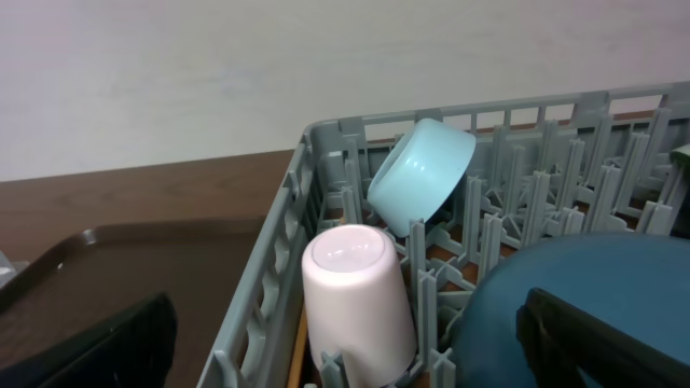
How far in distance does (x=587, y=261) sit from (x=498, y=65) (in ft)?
1.47

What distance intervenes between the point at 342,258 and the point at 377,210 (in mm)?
125

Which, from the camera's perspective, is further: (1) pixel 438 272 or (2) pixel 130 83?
(2) pixel 130 83

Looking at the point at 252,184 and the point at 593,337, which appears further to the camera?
the point at 252,184

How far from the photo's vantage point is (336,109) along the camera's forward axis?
58.9 cm

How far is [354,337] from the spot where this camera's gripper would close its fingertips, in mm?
115

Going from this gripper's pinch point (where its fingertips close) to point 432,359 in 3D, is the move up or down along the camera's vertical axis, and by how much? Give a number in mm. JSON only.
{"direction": "down", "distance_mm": 73}

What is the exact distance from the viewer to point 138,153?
2.123 feet

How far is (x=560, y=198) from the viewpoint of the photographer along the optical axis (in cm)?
35.9

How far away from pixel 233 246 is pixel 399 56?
376mm

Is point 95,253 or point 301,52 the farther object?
point 301,52

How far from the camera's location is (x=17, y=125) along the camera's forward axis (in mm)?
633

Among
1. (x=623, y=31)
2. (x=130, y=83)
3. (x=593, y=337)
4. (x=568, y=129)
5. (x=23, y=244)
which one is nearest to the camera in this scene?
(x=593, y=337)

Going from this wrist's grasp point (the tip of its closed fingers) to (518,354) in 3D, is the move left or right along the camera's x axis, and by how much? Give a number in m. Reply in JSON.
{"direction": "right", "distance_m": 0.081}

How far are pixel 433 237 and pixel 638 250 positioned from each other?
17.9 centimetres

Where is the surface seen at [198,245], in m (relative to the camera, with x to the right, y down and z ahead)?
(-0.170, 0.063, 0.415)

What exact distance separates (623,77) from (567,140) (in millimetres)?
248

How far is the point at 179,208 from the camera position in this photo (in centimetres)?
50.3

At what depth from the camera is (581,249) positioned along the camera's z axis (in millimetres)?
191

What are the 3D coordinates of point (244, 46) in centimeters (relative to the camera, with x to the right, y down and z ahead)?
(-15.4, -22.9, 54.9)

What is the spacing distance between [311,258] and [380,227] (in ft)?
0.57

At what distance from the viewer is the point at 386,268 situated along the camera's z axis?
19.4 cm

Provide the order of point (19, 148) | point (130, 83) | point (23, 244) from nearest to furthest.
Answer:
point (23, 244), point (130, 83), point (19, 148)

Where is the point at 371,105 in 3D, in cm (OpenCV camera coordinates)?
(4.9, -14.6, 58.3)

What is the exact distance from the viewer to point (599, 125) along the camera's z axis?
0.40 metres

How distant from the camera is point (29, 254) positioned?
44.8 cm

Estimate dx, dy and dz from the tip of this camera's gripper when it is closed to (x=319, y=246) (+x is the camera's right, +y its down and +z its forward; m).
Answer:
(-0.013, -0.002, 0.121)
